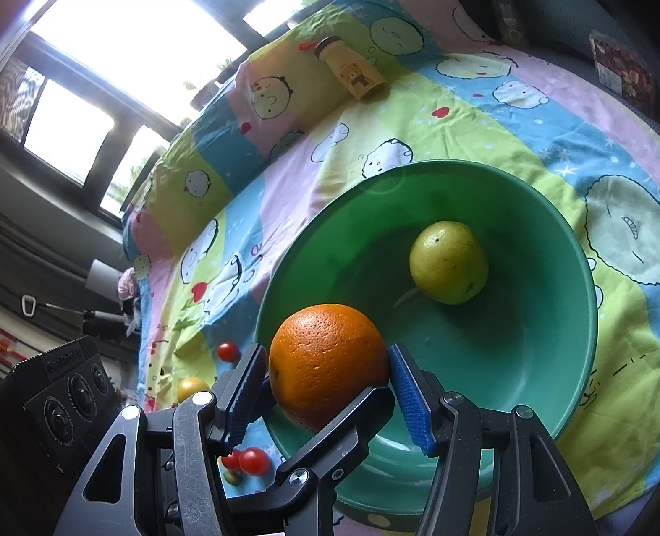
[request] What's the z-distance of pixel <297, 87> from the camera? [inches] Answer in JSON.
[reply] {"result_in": 16.7}
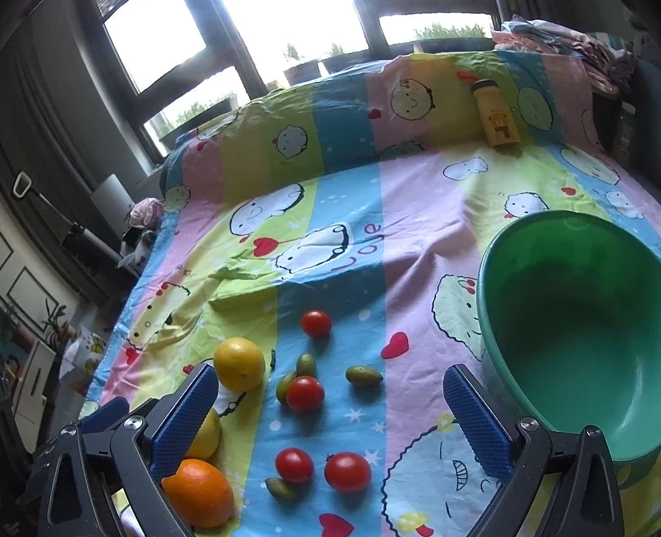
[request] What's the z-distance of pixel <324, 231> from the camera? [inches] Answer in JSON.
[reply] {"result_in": 14.5}
